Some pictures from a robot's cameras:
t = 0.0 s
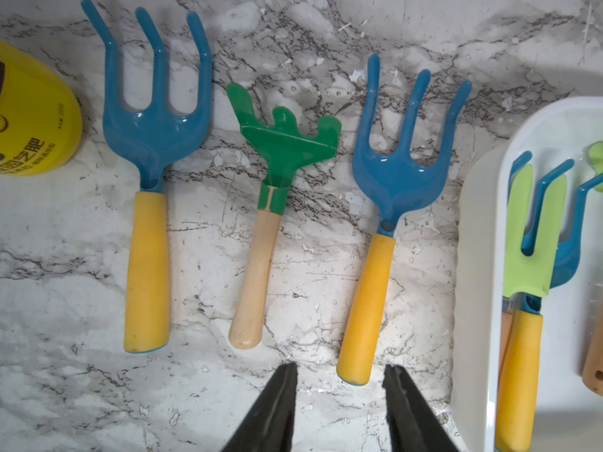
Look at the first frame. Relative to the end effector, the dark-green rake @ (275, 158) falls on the left.
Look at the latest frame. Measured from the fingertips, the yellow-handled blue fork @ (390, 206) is 121 millimetres away.
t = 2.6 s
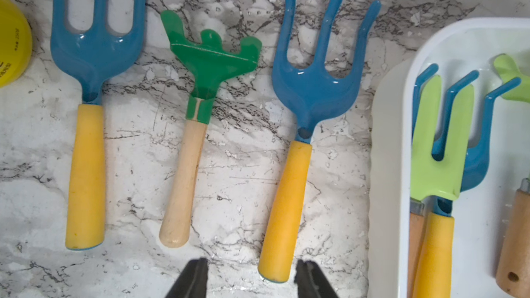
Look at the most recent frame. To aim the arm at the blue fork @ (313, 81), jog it 51 millimetres right and 22 millimetres up.
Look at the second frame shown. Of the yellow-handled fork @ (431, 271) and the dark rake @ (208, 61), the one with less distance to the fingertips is the dark rake.
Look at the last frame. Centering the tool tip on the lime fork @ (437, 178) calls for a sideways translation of 145 millimetres right.
